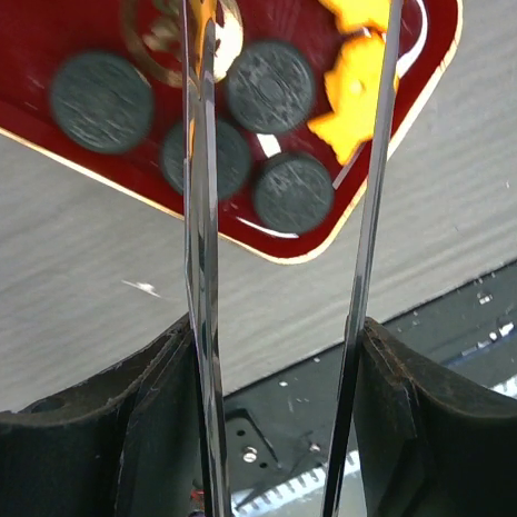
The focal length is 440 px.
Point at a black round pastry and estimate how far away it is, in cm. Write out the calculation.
Pixel: (100, 95)
Endpoints: (51, 102), (152, 102)
Size in pixels = 152 - 51 = 101 px
True size ≈ 4.5 cm
Distance from the camera = focal length * true size / size in pixels = 440 * 4.5 / 101 = 19.6 cm
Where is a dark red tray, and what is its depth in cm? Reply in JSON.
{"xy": [1, 49], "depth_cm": 19.5}
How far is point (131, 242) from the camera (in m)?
0.249
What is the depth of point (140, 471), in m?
0.075
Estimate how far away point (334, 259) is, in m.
0.280
